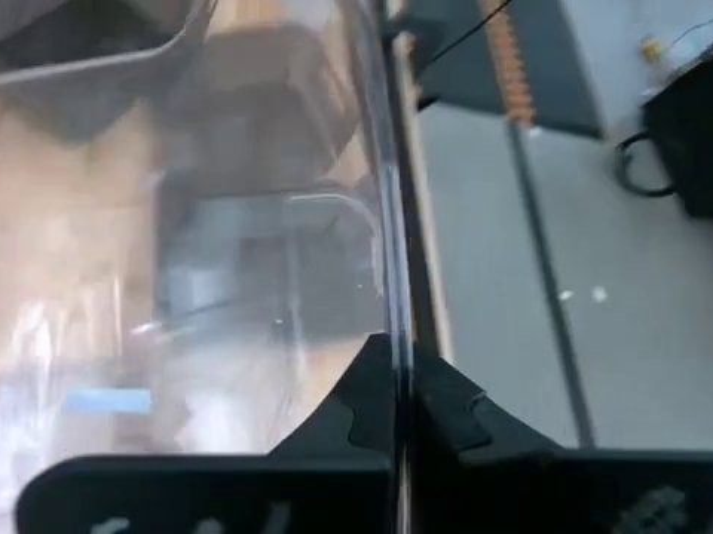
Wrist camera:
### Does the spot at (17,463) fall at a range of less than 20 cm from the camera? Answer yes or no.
no

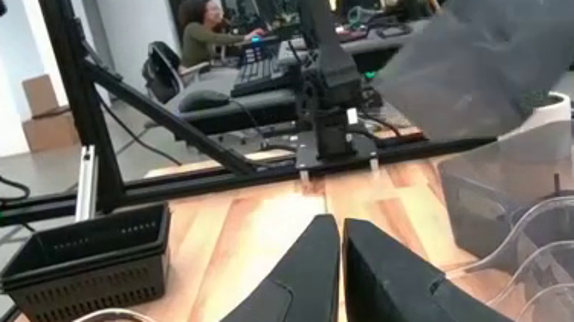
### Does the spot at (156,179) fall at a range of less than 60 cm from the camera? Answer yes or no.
no

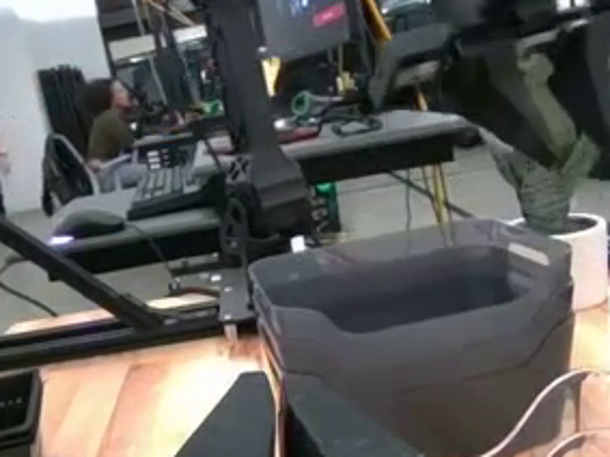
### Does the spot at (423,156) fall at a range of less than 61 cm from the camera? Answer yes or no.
no

